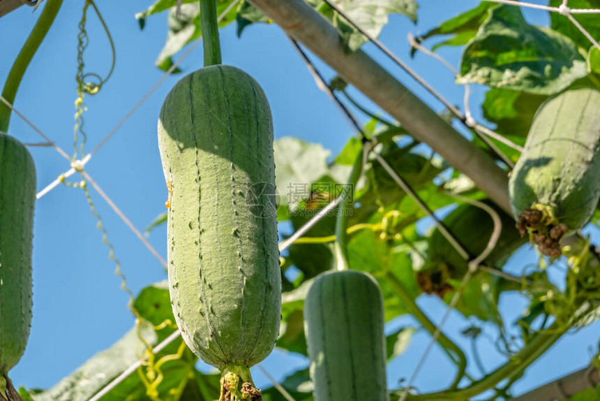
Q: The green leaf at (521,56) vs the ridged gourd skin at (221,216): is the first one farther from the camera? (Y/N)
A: Y.
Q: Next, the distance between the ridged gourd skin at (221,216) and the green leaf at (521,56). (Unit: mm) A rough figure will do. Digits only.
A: 510
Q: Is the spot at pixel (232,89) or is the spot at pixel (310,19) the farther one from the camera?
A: spot at pixel (310,19)
